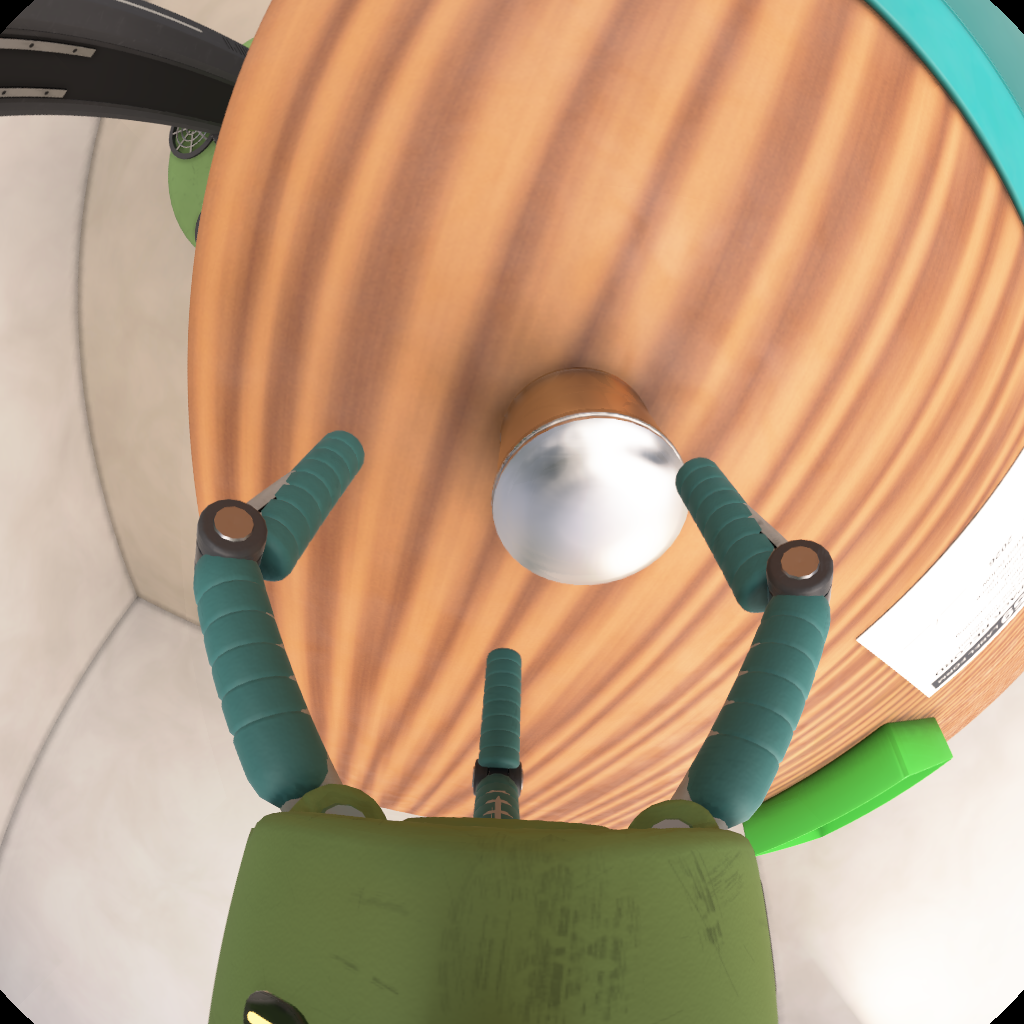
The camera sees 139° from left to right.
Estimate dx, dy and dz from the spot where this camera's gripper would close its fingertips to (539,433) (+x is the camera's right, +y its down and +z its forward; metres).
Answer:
(0.007, -0.033, -0.007)

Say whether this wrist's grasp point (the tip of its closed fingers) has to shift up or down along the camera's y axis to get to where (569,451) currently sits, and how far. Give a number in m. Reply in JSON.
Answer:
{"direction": "up", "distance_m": 0.027}

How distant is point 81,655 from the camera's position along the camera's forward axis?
3.440 feet

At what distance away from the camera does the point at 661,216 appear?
4.93 inches

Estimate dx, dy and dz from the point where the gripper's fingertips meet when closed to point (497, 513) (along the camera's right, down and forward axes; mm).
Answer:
(-6, -9, 7)

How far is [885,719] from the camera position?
0.395m

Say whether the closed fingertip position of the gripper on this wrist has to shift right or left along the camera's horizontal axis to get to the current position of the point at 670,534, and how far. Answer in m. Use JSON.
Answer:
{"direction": "right", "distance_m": 0.054}

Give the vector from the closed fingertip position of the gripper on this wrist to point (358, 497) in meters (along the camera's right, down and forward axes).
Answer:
(-0.078, -0.017, 0.072)

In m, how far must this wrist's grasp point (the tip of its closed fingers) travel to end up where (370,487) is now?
0.100

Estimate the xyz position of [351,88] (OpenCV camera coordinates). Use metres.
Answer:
(-0.062, -0.162, 0.094)

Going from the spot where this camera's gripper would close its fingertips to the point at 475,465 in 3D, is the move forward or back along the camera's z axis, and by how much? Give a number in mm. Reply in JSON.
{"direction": "forward", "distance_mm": 60}

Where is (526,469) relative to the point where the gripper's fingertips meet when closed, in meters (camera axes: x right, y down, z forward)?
(0.004, -0.022, -0.004)

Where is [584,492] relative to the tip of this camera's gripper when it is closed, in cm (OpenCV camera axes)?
(2.1, -1.6, -0.1)

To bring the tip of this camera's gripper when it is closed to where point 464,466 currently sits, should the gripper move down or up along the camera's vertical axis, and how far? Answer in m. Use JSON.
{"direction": "up", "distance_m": 0.030}

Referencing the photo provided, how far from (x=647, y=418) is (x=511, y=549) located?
6.4 centimetres

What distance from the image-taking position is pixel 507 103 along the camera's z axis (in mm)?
102

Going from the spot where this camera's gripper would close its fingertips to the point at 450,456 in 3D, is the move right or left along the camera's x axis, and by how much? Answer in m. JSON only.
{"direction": "left", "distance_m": 0.028}

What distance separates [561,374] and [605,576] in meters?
0.079

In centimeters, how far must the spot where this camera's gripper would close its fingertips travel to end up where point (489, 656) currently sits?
5.5

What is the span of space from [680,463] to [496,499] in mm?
59
